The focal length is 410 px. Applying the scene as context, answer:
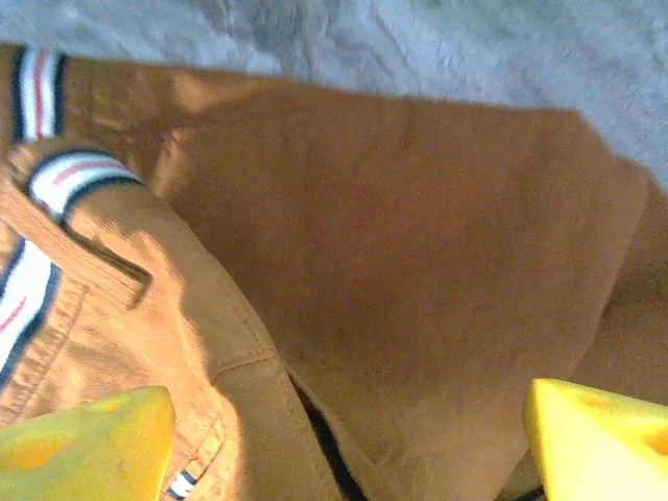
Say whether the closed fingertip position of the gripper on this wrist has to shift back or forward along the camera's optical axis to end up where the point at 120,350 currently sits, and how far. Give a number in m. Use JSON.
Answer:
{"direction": "forward", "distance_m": 0.046}

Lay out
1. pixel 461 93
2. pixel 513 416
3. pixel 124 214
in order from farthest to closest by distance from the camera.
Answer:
pixel 461 93 → pixel 513 416 → pixel 124 214

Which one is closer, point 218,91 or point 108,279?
point 108,279

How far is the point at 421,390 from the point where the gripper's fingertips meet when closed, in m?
0.09

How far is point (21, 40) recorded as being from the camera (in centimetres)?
18.5

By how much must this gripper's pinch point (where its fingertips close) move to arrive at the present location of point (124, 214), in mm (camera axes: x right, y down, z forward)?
(-63, -46, 24)

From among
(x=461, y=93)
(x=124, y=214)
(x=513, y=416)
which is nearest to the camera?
(x=124, y=214)

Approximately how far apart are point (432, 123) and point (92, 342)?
0.17m

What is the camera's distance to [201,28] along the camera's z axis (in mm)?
195

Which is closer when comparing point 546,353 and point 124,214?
point 124,214

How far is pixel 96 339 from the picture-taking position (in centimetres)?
13.8

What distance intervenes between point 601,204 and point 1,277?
233 mm

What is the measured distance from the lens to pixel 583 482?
0.07m

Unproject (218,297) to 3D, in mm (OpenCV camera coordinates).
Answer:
(-32, 12, 108)

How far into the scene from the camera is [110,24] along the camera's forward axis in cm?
18.9

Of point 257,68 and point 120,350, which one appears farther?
point 257,68

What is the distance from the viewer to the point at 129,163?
0.570 feet

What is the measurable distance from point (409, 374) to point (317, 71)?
0.15m

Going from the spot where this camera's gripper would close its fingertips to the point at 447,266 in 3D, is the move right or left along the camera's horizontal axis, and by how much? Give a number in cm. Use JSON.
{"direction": "right", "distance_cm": 4.5}

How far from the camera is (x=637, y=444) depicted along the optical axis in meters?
0.06

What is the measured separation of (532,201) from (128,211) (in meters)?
0.16

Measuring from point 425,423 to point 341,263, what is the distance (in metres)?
0.07

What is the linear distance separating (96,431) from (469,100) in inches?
8.30

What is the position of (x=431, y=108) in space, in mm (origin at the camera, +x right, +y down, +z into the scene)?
(44, -67, 192)

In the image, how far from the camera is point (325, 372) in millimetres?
176

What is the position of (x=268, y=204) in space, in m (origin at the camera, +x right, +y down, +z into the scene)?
(-0.032, -0.021, 0.185)

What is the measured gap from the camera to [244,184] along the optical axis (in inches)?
7.22
